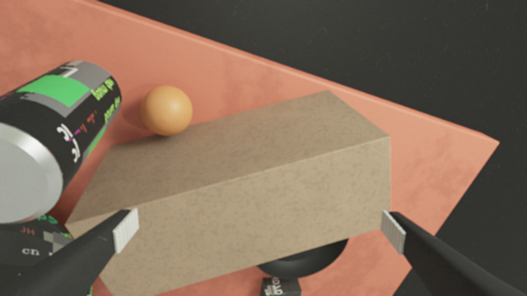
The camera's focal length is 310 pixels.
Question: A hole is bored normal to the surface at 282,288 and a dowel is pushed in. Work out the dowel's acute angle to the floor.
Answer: 1°.

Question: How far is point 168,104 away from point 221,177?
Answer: 7.8 centimeters.

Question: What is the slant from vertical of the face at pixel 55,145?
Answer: 0°.

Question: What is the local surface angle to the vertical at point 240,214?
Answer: 90°.

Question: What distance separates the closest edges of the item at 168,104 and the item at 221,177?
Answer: 0.4 centimeters.

